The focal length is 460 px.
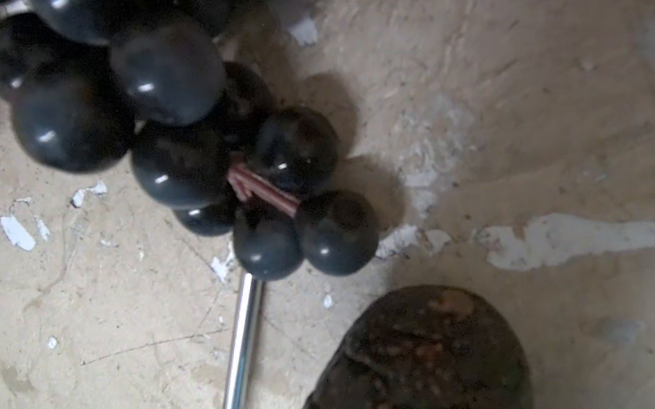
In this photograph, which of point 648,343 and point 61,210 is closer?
point 648,343

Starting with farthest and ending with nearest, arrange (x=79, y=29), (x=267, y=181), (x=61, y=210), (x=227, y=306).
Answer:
1. (x=61, y=210)
2. (x=227, y=306)
3. (x=267, y=181)
4. (x=79, y=29)

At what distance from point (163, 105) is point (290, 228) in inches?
1.47

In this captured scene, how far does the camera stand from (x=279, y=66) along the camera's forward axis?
0.371 feet

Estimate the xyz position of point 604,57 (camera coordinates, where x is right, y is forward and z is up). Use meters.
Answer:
(0.051, 0.080, 0.025)

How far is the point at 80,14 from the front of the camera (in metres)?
0.08

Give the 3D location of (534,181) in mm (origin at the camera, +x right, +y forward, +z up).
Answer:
(43, 91, 4)

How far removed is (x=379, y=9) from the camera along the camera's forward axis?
0.10 m

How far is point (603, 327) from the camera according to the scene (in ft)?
0.30

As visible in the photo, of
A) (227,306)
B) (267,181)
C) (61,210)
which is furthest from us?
(61,210)

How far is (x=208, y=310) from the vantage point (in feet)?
0.49

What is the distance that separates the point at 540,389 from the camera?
101 mm

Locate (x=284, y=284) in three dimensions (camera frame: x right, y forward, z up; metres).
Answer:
(-0.011, 0.131, -0.021)

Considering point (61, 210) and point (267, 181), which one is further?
point (61, 210)

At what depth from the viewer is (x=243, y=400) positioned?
145 mm

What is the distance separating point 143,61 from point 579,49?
7.6 cm

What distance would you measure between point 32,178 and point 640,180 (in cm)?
18.2

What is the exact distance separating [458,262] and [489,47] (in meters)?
0.04

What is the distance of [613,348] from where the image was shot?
9.1 centimetres

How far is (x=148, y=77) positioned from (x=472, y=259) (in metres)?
0.07

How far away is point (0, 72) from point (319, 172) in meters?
0.06

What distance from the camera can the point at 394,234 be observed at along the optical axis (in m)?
0.11
